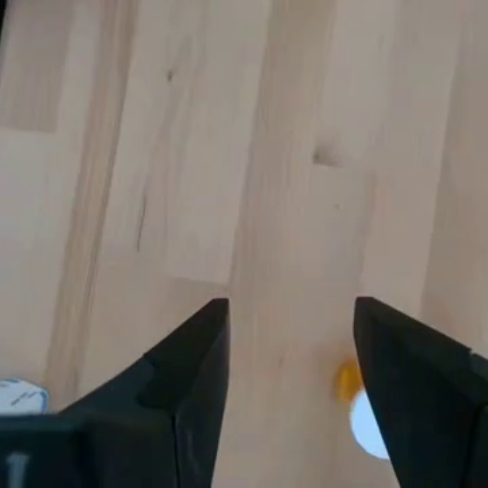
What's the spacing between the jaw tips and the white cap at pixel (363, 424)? approx. 16.8 cm
